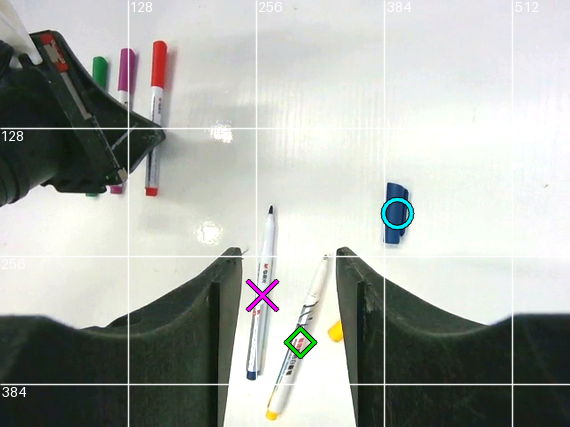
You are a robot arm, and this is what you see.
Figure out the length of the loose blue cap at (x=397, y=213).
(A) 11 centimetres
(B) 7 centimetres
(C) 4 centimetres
C
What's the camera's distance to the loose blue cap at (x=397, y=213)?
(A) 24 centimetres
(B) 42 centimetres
A
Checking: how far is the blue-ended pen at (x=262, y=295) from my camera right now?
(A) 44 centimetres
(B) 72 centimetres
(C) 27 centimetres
C
